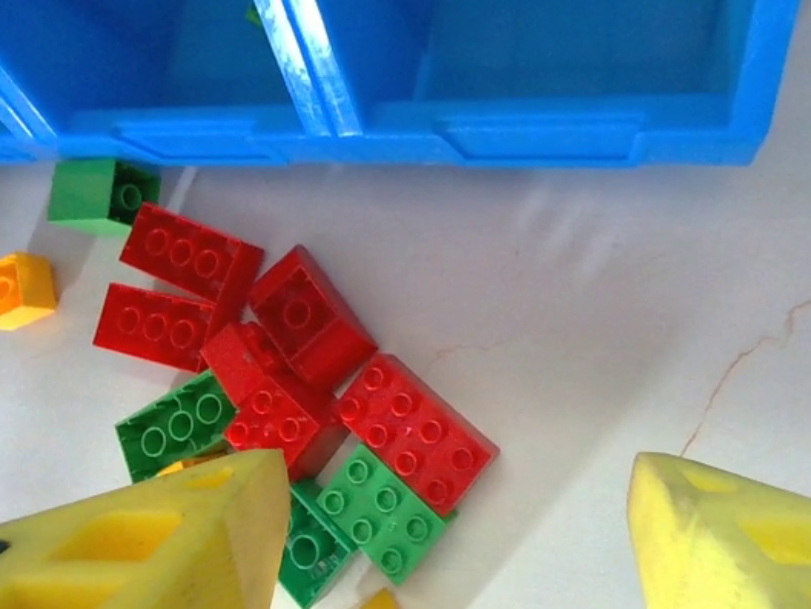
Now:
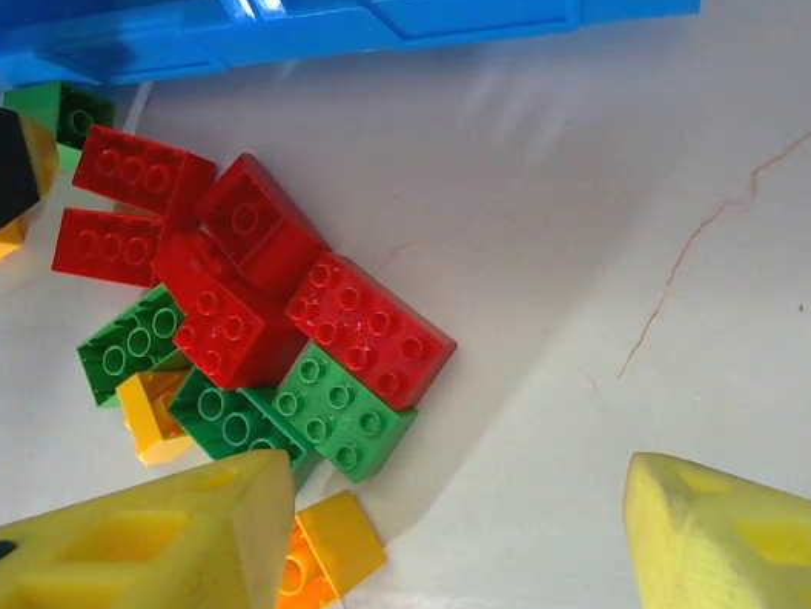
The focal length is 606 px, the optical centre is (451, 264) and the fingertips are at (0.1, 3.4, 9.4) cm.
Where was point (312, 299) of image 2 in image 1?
[364, 400]
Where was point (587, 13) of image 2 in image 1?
[649, 155]
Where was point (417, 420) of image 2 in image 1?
[456, 522]
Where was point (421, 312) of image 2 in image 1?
[469, 420]
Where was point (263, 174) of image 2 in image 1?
[316, 270]
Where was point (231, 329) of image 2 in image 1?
[286, 430]
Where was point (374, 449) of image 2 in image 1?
[418, 554]
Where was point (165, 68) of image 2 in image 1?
[223, 157]
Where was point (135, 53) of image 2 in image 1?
[199, 143]
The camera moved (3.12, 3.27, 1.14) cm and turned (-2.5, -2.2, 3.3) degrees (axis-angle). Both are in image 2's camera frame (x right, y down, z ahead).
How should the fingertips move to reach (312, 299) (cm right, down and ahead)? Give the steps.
In image 1: (364, 400)
Lens distortion: small
Without the rotation = (364, 400) rotated by (2.5, 2.2, -3.3) degrees = (395, 376)
Shift in x = 395 - 312 = 83 px
Pixels from centre = 395 - 451 = -56 px
Depth = (focal length · move right - pixels from centre · move ahead) / shift = (606 · 3.12 - (-56) · 1.14) / 83 = (1890.72 - (-63.84)) / 83 = 1954.56 / 83 = 23.5 cm
Right of the camera = (x - centre x) · depth / focal length = (312 - 451) · 23.5 / 606 = -5.4 cm
Down from the camera = (y - centre y) · depth / focal length = (299 - 264) · 23.5 / 606 = 1.4 cm
From the fingertips = (right, down, depth) - fingertips = (-5.4, 1.4, 23.5) - (0.1, 3.4, 9.4) = (-5.5, -2.0, 14.1) cm
Between the fingers? no
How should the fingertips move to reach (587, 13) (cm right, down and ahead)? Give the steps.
In image 1: (649, 155)
Lens distortion: small
Without the rotation = (649, 155) rotated by (2.5, 2.2, -3.3) degrees = (670, 114)
Shift in y = 114 - 13 = 101 px
Pixels from centre = 114 - 264 = -150 px
Depth = (focal length · move down - pixels from centre · move ahead) / shift = (606 · 3.27 - (-150) · 1.14) / 101 = (1981.62 - (-171)) / 101 = 2152.62 / 101 = 21.3 cm
Right of the camera = (x - centre x) · depth / focal length = (587 - 451) · 21.3 / 606 = 4.8 cm
Down from the camera = (y - centre y) · depth / focal length = (13 - 264) · 21.3 / 606 = -8.8 cm
From the fingertips = (right, down, depth) - fingertips = (4.8, -8.8, 21.3) - (0.1, 3.4, 9.4) = (4.7, -12.2, 11.9) cm
Between the fingers? no
